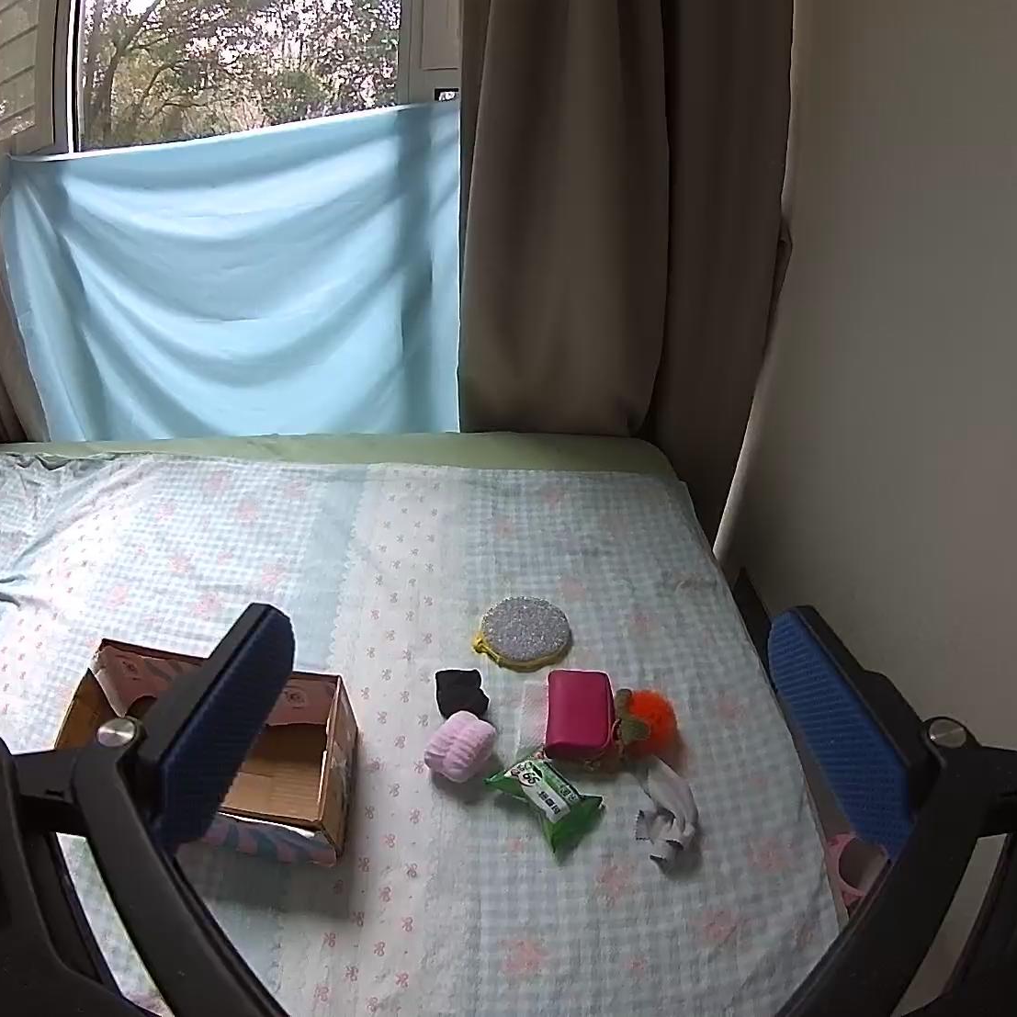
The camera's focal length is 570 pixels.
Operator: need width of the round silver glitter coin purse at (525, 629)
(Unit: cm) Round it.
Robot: About 12 cm.
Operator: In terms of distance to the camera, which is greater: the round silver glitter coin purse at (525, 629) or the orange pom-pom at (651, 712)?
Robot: Probably the round silver glitter coin purse.
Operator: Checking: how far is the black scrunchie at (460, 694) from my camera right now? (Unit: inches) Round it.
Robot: Approximately 23 in.
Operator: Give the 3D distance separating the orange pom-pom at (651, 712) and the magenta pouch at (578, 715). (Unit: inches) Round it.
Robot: My estimate is 3 in.
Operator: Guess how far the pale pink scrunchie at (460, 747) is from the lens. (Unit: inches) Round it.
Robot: I'd estimate 20 in.
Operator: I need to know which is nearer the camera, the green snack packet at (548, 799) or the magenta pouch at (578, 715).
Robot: Looks like the green snack packet.
